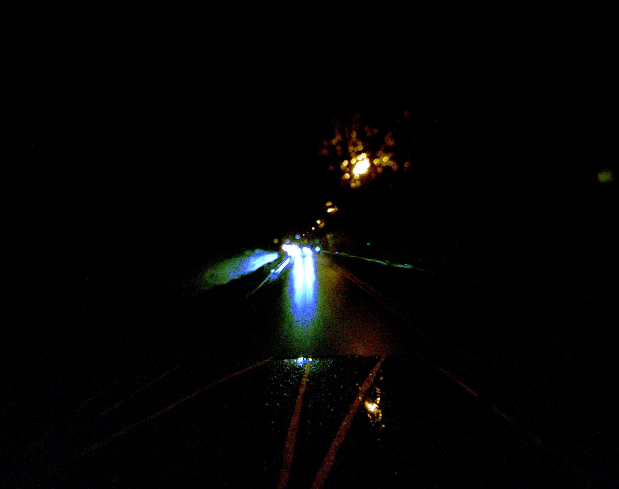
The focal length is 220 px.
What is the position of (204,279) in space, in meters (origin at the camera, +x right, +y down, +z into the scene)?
(-3.20, 0.99, 6.58)

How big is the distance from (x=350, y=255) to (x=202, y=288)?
72.4 ft

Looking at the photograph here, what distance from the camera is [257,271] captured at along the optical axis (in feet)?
43.0

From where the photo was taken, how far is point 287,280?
10383mm

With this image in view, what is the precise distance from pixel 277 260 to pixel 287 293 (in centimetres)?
1414

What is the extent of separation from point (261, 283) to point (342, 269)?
595 cm

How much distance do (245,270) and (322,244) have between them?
64600mm

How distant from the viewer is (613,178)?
200 inches

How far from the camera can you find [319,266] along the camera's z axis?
16145 millimetres

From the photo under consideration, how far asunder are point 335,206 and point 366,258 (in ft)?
19.0

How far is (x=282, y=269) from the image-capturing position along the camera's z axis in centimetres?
1567

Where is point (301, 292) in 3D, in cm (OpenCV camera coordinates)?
(-30, 161, 761)

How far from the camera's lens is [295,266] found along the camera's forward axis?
16.8 meters

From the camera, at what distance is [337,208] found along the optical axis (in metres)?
19.3

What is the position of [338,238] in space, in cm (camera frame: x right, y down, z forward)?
(541, -167, 4217)

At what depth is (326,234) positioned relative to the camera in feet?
220

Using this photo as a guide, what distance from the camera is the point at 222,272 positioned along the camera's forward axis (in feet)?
26.1
